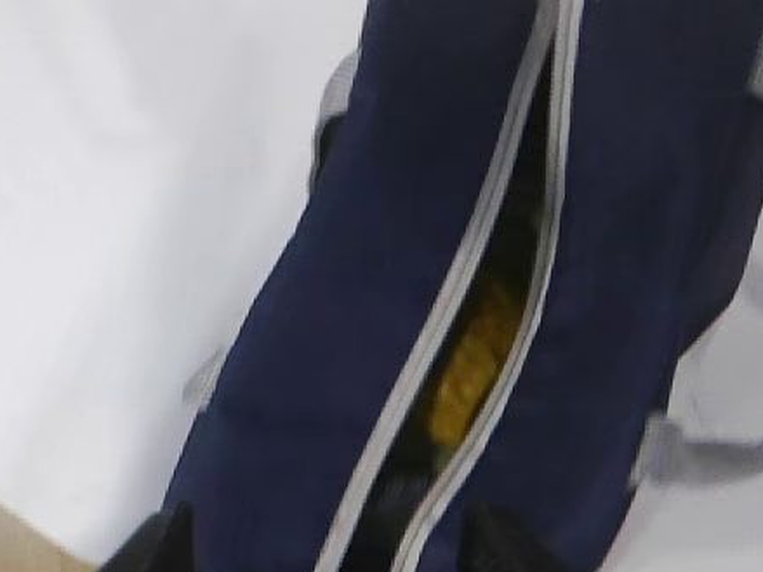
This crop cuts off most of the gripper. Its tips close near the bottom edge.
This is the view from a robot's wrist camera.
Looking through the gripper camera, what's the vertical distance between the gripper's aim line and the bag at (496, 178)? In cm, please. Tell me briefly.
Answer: Around 2.7 cm up, I think.
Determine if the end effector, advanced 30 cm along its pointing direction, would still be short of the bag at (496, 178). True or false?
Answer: False
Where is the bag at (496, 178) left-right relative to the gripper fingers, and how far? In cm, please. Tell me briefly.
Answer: 5.3 cm right.
